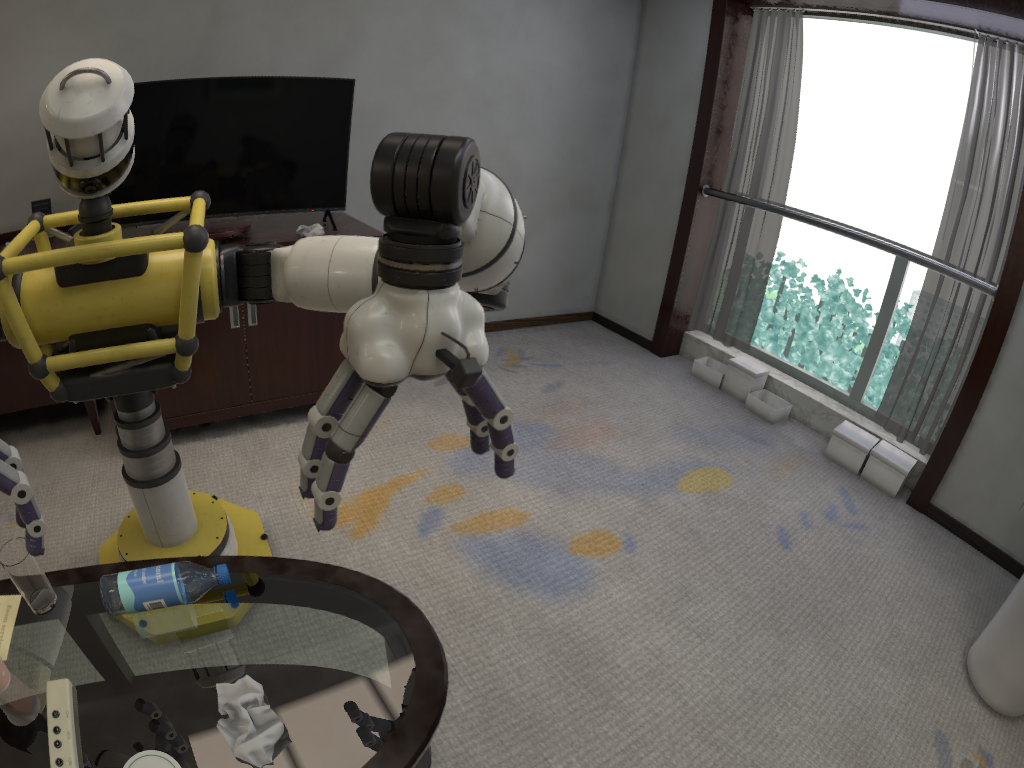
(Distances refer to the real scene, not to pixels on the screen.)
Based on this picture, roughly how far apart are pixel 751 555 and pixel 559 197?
240.7 centimetres

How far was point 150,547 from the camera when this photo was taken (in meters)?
1.119

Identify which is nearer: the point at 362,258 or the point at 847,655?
the point at 362,258

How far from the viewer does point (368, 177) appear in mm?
2409

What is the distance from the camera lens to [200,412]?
1.774m

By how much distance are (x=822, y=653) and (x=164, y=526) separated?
1.940 m

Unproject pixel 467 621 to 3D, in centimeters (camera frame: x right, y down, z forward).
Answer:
(-12.2, 65.3, 130.9)

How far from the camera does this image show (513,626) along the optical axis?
1313mm

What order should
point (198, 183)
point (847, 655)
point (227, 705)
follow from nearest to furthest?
point (227, 705) < point (847, 655) < point (198, 183)

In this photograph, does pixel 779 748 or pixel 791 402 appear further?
pixel 791 402

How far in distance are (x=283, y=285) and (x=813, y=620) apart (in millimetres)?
1803

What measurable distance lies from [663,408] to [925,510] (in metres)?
1.517

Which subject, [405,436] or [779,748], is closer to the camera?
[779,748]

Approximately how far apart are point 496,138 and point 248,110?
4.829 feet

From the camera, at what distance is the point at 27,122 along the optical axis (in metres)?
1.300

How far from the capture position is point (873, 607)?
55.32 inches

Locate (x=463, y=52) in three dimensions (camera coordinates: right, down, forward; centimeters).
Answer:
(-25.9, -176.8, 234.6)

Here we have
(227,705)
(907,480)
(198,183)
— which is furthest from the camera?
(907,480)

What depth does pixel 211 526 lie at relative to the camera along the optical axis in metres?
1.248

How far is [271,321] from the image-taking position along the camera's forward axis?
5.920 ft

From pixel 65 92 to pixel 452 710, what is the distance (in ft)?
4.782

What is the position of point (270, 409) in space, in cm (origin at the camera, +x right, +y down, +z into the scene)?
(-98.9, 10.4, 195.0)

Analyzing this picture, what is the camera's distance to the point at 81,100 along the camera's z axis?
505 mm
